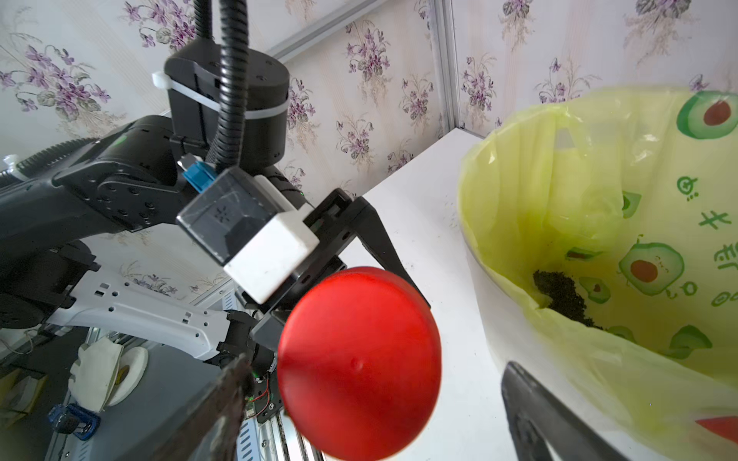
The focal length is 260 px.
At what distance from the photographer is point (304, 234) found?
0.382 ft

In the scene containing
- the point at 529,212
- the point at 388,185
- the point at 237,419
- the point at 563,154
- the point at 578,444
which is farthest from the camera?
the point at 388,185

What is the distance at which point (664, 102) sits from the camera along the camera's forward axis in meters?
0.245

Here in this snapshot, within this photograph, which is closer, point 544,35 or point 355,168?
point 544,35

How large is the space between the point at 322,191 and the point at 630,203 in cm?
65.9

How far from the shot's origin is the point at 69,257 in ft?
0.959

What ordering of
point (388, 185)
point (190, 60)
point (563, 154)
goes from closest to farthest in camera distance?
point (190, 60) < point (563, 154) < point (388, 185)

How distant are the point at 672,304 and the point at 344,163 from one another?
2.244 ft

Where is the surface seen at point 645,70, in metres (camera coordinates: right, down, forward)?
(0.447, -0.242, 0.422)

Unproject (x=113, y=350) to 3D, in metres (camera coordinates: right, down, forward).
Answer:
(-0.628, 0.277, 0.629)

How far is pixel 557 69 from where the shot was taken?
0.526m

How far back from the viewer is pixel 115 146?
0.182 meters

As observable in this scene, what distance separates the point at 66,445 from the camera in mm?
584

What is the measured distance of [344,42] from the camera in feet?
1.992

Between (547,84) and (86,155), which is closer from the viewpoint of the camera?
(86,155)

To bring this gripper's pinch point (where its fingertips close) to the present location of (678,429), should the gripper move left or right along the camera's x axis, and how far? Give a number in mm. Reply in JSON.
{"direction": "right", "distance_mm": 157}

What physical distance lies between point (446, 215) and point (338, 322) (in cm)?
57.3

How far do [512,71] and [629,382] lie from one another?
0.657 meters

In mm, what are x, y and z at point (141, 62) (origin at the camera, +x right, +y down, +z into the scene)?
(-414, -278, 463)

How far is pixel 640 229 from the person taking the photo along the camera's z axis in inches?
12.12

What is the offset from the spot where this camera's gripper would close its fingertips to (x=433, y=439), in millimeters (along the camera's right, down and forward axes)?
(91, 240, 287)

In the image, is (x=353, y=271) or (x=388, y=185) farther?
(x=388, y=185)

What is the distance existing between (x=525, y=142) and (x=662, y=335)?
0.810ft

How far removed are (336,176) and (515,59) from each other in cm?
51.5

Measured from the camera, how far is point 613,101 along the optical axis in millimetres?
259

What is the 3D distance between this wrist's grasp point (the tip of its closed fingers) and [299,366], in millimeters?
28

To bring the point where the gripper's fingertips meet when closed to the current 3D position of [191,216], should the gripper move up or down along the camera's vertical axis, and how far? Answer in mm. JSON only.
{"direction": "up", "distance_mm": 55}
